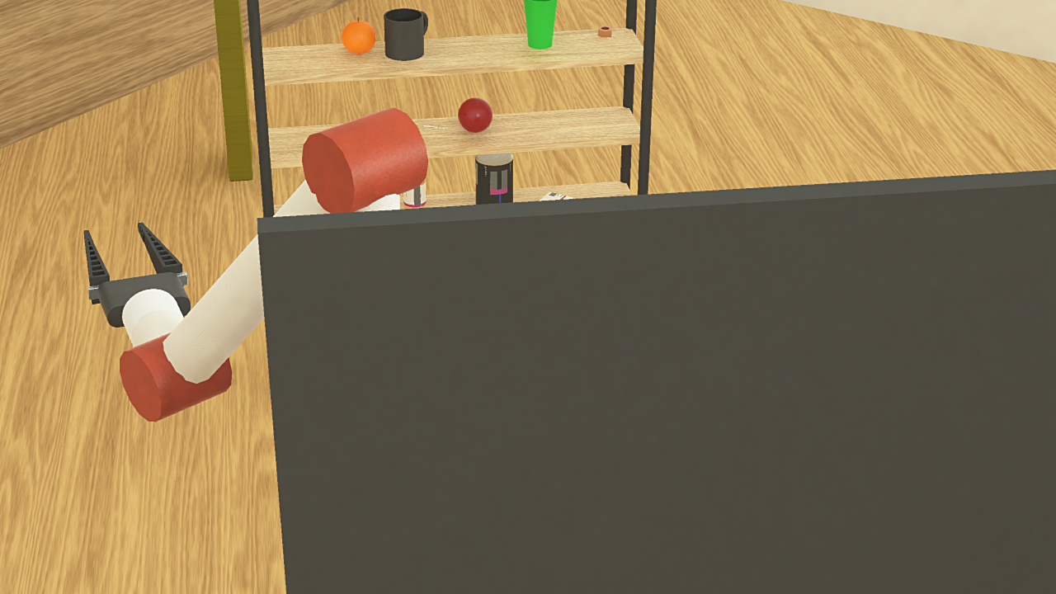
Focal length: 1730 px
What's the z-distance of point (405, 202) from the camera? No need to be exact.
Around 11 ft.
Of the two, point (772, 533) and point (645, 75), which is closest to the camera?
Point (772, 533).
Next, the distance between point (136, 359) and point (362, 182). No need to be exact.
Around 1 ft.
